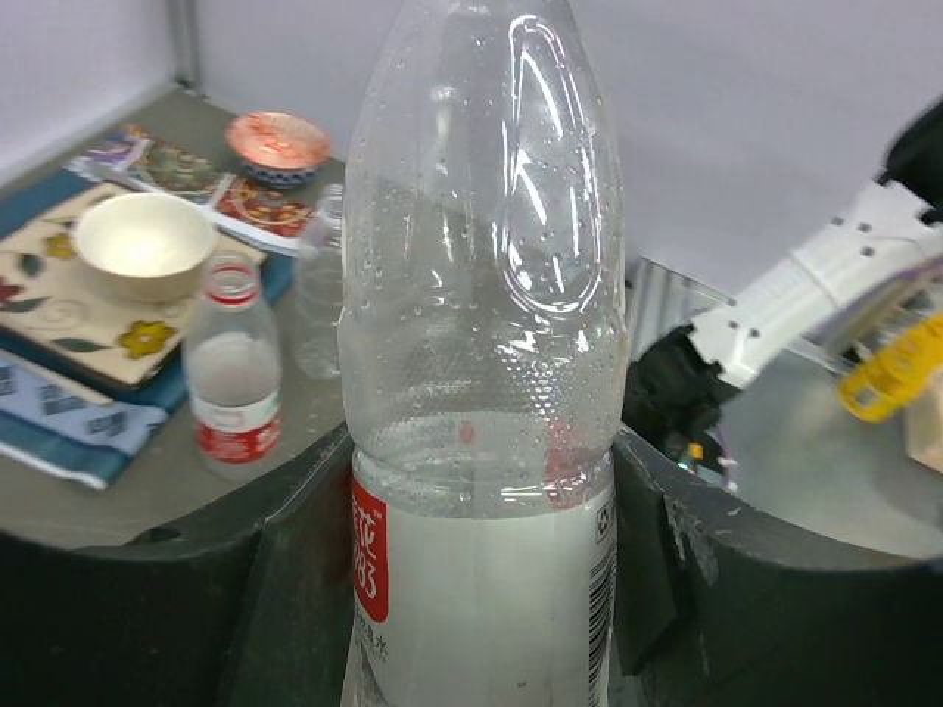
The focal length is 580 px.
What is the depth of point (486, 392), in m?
0.09
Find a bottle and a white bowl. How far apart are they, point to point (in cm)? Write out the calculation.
Bottle: at (230, 345), depth ~ 36.9 cm
White bowl: at (149, 243), depth ~ 55.8 cm
Offset in the image plane ~ 19.2 cm
Depth offset = 55.8 - 36.9 = 18.9 cm
Total distance = sqrt(offset in the image plane**2 + depth offset**2) = sqrt(19.2**2 + 18.9**2) = 26.9 cm
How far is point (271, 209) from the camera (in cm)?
69.1
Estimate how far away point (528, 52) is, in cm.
9.4
